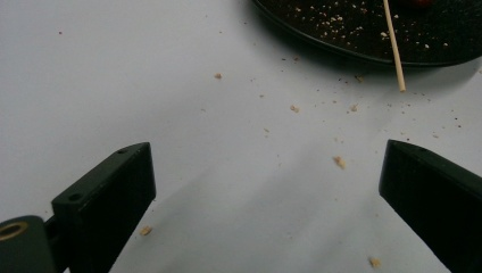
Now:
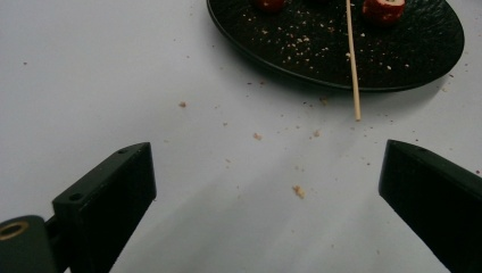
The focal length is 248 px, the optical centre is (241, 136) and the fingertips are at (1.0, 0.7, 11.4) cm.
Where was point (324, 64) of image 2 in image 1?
[360, 41]
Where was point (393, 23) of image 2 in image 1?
[427, 5]
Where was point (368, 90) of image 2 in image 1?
[410, 64]
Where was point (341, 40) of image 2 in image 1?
[373, 21]
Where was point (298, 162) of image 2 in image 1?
[337, 134]
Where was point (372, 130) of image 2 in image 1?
[409, 107]
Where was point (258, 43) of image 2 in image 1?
[293, 19]
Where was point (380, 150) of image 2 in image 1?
[419, 127]
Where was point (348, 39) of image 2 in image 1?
[385, 18]
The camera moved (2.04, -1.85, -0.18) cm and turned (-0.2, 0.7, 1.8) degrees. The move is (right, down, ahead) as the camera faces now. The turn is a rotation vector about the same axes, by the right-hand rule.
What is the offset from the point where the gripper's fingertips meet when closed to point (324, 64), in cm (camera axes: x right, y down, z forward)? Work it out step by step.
Match in image 1: (360, 41)
Lens distortion: small
Without the rotation = (360, 41) rotated by (0.2, -0.7, -1.8) degrees = (353, 37)
Shift in x = 353 − 324 = 29 px
Pixels from centre = 353 − 241 = 112 px
Depth = (focal length × move right − pixels from centre × move ahead) ÷ shift = (248 × 2.04 − 112 × (-0.18)) ÷ 29 = (505.92 − (-20.16)) ÷ 29 = 526.08 ÷ 29 = 18.1 cm
Right of the camera = (x − centre x) × depth ÷ focal length = (324 − 241) × 18.1 ÷ 248 = 6.1 cm
Down from the camera = (y − centre y) × depth ÷ focal length = (64 − 136) × 18.1 ÷ 248 = -5.3 cm
Offset = (right, down, depth) − fingertips = (6.1, -5.3, 18.1) − (1.0, 0.7, 11.4) = (5.1, -6.0, 6.7) cm
Would closing now pinch that exact spot? no
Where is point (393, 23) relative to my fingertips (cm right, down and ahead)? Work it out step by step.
Match in image 1: (427, 5)
Lens distortion: small
Without the rotation = (427, 5) rotated by (0.2, -0.7, -1.8) degrees = (418, -1)
Shift in x = 418 − 393 = 25 px
Pixels from centre = 418 − 241 = 177 px
Depth = (focal length × move right − pixels from centre × move ahead) ÷ shift = (248 × 2.04 − 177 × (-0.18)) ÷ 25 = (505.92 − (-31.86)) ÷ 25 = 537.78 ÷ 25 = 21.5 cm
Right of the camera ≈ 13.4 cm
Down from the camera ≈ -10.0 cm
Offset = (right, down, depth) − fingertips = (13.4, -10.0, 21.5) − (1.0, 0.7, 11.4) = (12.4, -10.7, 10.1) cm
Would closing now pinch that exact spot? no
